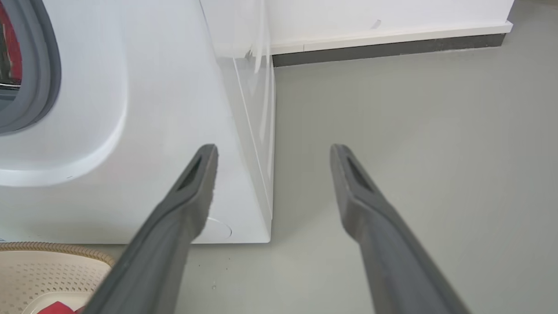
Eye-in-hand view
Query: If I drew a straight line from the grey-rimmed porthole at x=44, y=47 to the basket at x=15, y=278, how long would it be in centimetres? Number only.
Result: 44.0
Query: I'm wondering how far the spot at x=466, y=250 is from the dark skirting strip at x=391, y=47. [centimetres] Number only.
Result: 59.2
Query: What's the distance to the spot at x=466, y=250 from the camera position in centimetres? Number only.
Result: 49.2
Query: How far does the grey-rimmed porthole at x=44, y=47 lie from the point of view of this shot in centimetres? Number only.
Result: 23.2
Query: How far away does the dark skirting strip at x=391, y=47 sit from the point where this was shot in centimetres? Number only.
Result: 83.6
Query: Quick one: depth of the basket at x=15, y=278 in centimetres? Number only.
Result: 45.5
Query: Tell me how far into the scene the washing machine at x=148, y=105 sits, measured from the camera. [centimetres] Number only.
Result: 26.1
